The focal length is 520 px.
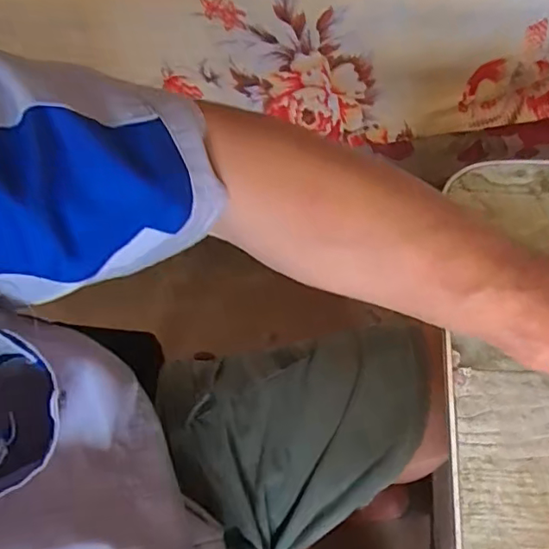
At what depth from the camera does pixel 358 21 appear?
579 mm

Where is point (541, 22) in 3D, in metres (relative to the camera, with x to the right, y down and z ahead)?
(0.309, -0.292, 0.540)

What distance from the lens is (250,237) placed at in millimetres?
299

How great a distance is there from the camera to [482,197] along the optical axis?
1.021ft

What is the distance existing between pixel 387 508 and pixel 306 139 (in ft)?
2.162

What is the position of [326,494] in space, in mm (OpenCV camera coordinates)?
(51, 187, 456)

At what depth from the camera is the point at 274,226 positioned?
28.4 cm

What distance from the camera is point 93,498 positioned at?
32.8 centimetres

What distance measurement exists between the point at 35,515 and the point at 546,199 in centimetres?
32.1

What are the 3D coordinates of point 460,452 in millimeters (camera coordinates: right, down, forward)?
(97, 92, 257)

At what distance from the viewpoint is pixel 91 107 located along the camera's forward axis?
0.250 m

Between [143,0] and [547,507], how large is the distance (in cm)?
65.7

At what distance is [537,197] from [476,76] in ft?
1.265

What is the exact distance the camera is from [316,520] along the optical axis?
0.474 metres

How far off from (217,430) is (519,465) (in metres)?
0.260

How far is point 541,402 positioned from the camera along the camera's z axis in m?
0.257

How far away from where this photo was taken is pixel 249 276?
3.489 ft
